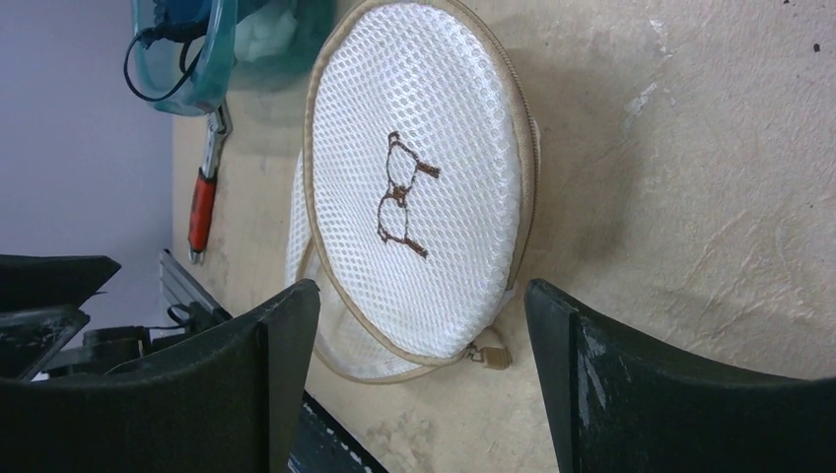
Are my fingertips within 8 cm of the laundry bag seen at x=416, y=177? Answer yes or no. Yes.
